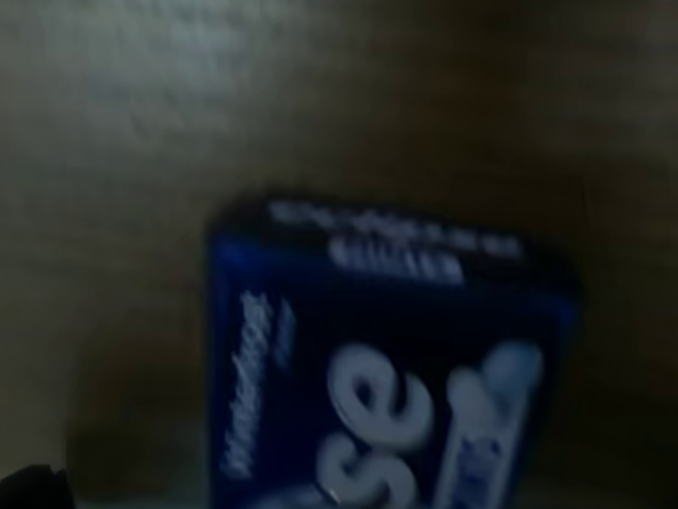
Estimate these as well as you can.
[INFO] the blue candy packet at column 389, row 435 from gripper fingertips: 3.2 cm
